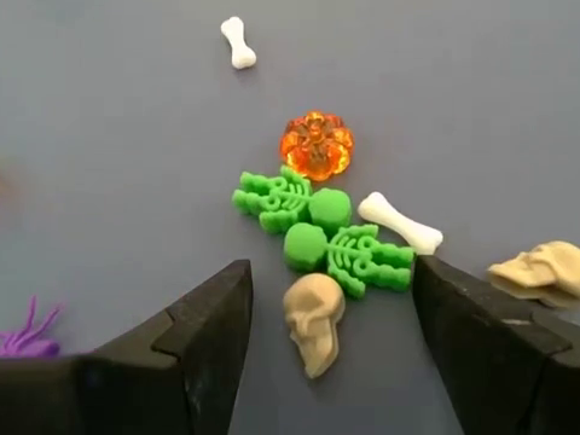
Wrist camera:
point [1, 207] depth from viewpoint = 13.8 cm
measured distance point [554, 160] to point [355, 150] = 6.1 cm
point [235, 305] / point [410, 148] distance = 7.9 cm
